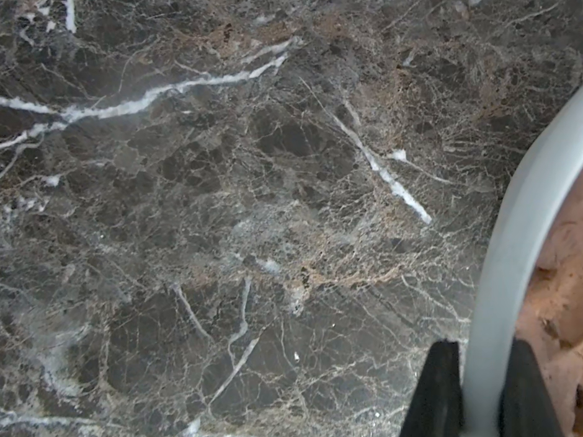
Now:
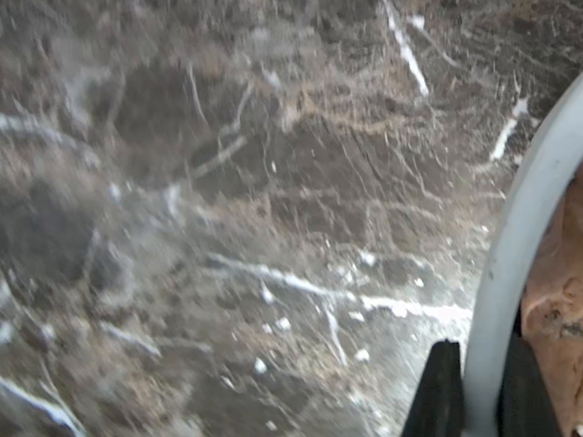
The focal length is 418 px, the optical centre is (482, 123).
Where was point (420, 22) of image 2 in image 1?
[401, 154]
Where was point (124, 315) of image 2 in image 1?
out of view
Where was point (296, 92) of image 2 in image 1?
[298, 269]
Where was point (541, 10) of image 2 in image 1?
[511, 103]
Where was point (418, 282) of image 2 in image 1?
hidden
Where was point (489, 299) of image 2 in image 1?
moved
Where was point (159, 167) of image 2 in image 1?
[170, 407]
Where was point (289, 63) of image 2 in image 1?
[282, 243]
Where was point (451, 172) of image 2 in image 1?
[479, 288]
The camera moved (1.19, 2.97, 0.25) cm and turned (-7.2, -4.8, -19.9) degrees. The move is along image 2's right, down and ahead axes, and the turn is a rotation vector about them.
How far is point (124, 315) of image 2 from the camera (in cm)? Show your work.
Match in image 1: out of view, so can't triangulate
Depth by eye ≈ 26.9 cm
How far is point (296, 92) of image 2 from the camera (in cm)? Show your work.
Match in image 1: (298, 269)
Lens distortion: small, but non-square pixels can throw off triangulation
Depth by eye ≈ 25.8 cm
